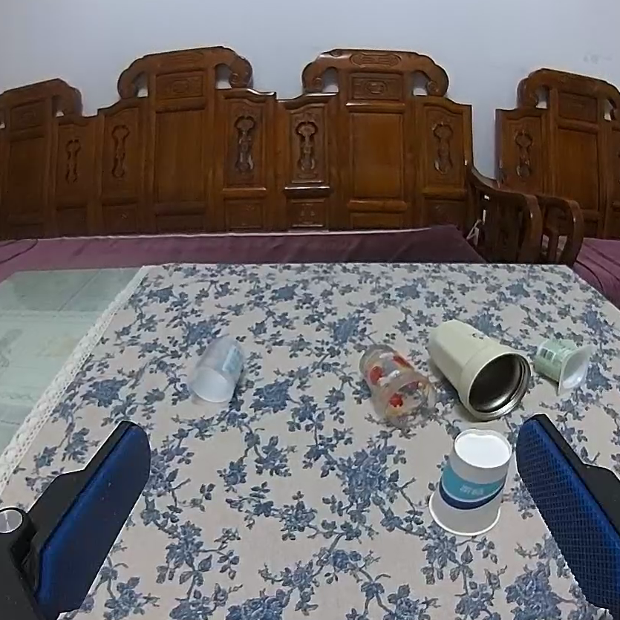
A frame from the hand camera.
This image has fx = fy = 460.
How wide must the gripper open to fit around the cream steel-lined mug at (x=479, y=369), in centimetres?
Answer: About 8.3 centimetres.
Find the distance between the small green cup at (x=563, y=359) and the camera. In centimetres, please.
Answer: About 55.0 centimetres.
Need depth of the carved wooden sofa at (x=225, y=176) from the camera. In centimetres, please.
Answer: About 156.2 centimetres.
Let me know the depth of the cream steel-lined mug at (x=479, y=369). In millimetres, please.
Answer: About 491 millimetres.
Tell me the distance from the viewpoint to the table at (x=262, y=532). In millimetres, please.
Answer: About 374 millimetres.
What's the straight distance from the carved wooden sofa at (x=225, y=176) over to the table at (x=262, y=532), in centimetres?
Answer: About 138.7 centimetres.
